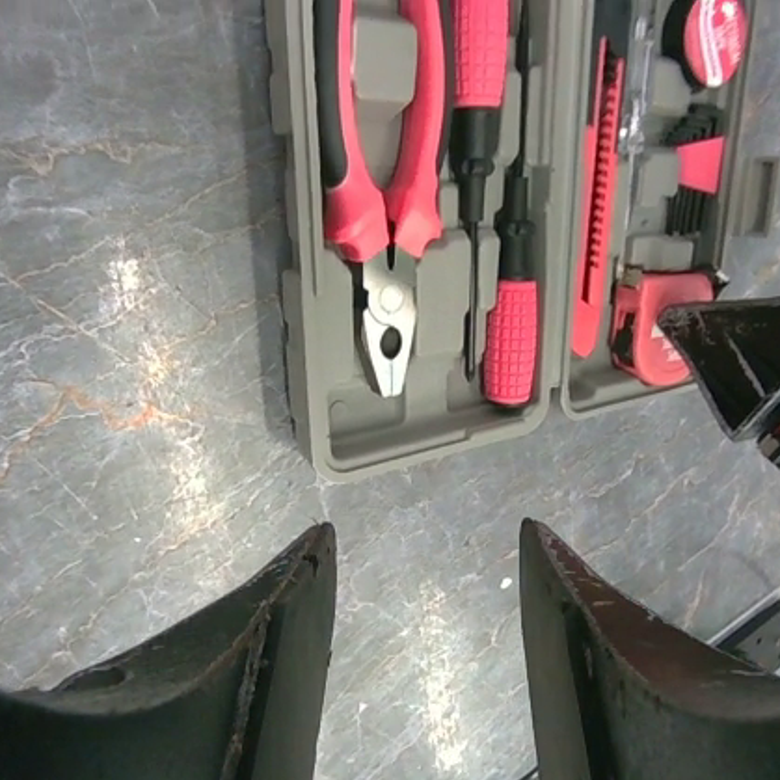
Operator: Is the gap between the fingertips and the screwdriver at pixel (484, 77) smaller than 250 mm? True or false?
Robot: True.
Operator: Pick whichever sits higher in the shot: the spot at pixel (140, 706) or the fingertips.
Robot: The fingertips.
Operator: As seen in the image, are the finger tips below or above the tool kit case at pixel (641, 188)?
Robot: Below.
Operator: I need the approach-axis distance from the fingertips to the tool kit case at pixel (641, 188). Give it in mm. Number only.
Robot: 232
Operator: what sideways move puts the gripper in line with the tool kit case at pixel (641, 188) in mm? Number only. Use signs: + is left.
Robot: -100
